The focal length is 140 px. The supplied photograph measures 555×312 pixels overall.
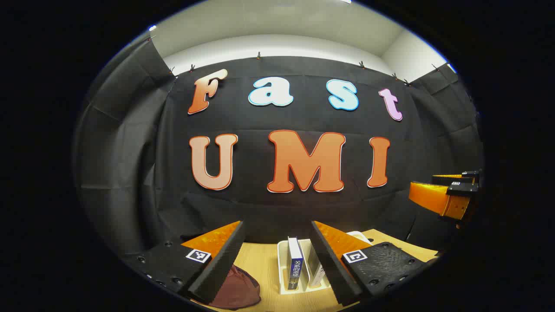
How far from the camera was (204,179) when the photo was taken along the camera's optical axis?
0.64 m

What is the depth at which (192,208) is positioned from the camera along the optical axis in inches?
25.73

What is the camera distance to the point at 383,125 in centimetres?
62.2

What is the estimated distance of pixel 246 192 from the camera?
626 mm

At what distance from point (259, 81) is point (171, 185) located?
845 mm

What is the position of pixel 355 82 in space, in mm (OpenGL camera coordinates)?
(499, 542, -644)

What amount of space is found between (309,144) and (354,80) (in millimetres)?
601

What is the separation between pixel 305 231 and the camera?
2.120 feet

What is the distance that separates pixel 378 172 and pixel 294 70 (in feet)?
2.68

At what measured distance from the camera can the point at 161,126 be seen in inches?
24.54

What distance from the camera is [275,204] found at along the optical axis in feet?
2.06

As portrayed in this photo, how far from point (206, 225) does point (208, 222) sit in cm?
3.7

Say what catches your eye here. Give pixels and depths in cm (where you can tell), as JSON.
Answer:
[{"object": "maroon schoolbag", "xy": [238, 287]}, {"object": "pale book", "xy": [319, 274]}, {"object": "light wooden table", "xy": [259, 259], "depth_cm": 50.6}, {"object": "white bookshelf", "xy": [283, 268]}]

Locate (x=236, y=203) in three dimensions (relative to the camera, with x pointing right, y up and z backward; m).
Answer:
(-0.199, -0.255, -0.635)

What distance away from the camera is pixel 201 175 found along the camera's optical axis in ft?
2.11
